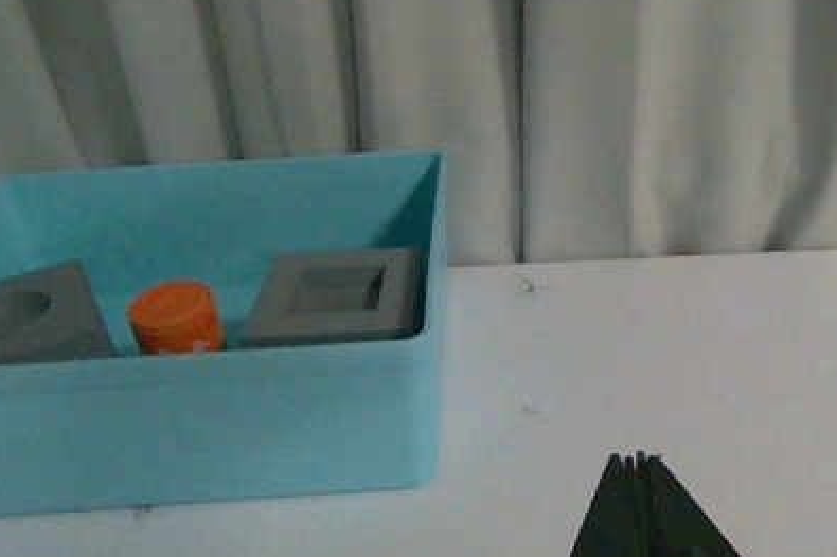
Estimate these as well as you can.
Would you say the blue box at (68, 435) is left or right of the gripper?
left

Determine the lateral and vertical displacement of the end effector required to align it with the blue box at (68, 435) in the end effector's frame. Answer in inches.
left by 9.3 inches, then down by 7.9 inches

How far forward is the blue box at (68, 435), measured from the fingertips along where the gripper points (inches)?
9.6 inches

